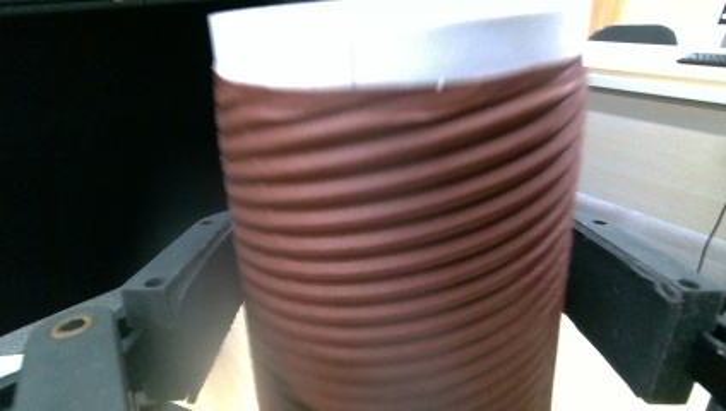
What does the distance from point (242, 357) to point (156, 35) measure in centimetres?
93.9

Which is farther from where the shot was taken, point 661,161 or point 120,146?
point 661,161

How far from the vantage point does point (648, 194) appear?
4.649ft

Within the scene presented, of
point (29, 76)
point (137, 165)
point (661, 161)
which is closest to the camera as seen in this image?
point (29, 76)

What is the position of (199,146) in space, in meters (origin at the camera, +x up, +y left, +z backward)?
(0.184, 0.511, -1.165)

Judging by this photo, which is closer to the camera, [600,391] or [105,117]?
[600,391]

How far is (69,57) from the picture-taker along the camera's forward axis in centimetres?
90.7

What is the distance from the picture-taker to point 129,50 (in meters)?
0.978

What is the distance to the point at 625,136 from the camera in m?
1.396

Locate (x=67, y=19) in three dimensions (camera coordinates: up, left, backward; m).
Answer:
(0.443, 0.703, -0.882)

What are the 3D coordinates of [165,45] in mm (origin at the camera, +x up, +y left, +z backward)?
(443, 546, -1025)

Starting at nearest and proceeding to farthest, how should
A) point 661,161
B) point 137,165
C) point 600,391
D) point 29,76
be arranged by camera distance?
point 600,391 < point 29,76 < point 137,165 < point 661,161

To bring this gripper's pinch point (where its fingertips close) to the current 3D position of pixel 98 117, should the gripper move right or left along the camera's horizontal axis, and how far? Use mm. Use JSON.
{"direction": "left", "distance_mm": 711}

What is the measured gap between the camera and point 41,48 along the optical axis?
34.30 inches

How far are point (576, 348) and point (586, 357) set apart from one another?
14mm

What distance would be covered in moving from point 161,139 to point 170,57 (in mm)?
234

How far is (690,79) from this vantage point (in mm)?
1167

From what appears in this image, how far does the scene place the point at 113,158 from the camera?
1.032 meters

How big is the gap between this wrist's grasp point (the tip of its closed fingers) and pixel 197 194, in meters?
1.225

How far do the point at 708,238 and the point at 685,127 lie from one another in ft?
1.321

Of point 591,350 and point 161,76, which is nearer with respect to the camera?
point 591,350

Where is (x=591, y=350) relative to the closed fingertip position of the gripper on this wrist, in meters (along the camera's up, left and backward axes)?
(-0.170, -0.269, -0.335)

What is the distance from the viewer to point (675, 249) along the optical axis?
141.9 centimetres

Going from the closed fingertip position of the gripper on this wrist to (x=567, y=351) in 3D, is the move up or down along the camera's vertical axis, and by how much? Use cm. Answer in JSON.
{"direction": "down", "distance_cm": 17.1}

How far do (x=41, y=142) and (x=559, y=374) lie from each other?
119.7 centimetres

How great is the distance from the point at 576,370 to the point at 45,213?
122.5cm

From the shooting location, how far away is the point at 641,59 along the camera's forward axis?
4.229ft
